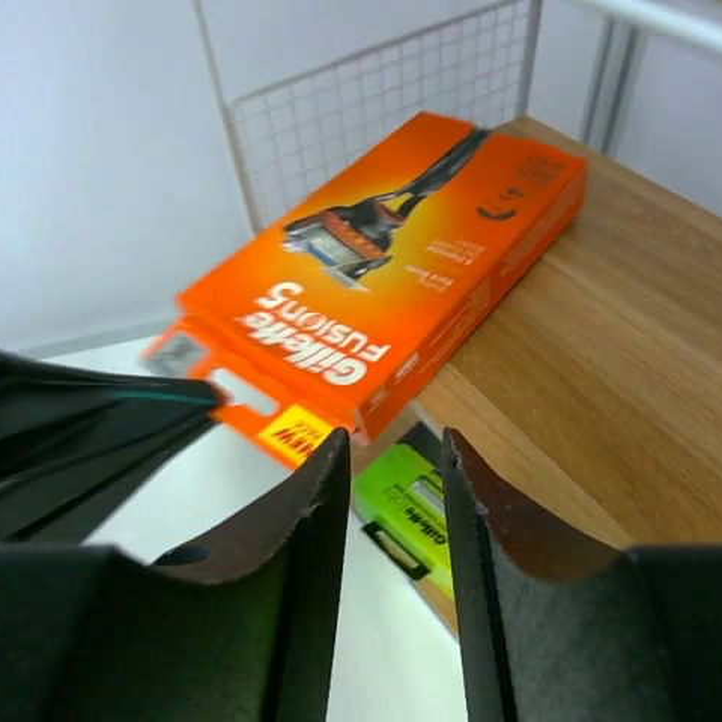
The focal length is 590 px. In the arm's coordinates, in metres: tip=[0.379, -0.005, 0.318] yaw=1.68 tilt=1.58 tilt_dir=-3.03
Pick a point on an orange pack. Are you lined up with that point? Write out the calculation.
Orange pack: at (340, 309)
Spot straight below the gripper: (414, 701)
Offset right in the image ≈ -0.022 m
Offset up in the image ≈ 0.085 m
Image right, in the arm's axes = (cos(yaw), sin(yaw)) = (cos(1.68), sin(1.68)) = (-0.109, 0.994)
Image up, in the arm's axes = (-sin(yaw), cos(yaw)) = (-0.994, -0.109)
Move = offset right * image right + offset up * image up = -0.022 * (-0.109, 0.994) + 0.085 * (-0.994, -0.109) = (-0.082, -0.031) m
Goal = tip + move = (0.379, -0.005) + (-0.082, -0.031) = (0.297, -0.036) m
Distance to move = sqrt((-0.082)^2 + (-0.031)^2) = 0.088 m
Lined up (within 0.02 m)? 0.088 >= 0.02, so no
